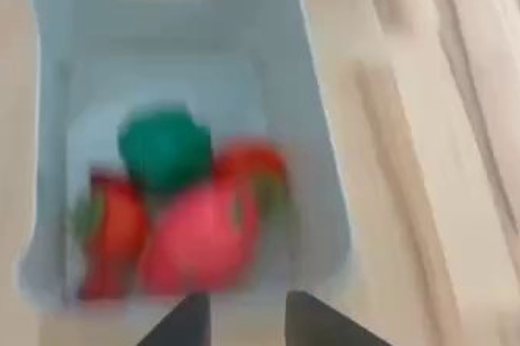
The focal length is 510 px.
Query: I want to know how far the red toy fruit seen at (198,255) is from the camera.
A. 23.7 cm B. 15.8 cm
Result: A
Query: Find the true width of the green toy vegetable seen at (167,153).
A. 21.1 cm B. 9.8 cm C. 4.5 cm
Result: C
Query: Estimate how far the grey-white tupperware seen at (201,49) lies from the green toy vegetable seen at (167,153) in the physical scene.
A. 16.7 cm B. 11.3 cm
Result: B
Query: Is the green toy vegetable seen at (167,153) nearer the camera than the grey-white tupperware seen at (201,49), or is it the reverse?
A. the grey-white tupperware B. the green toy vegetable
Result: B
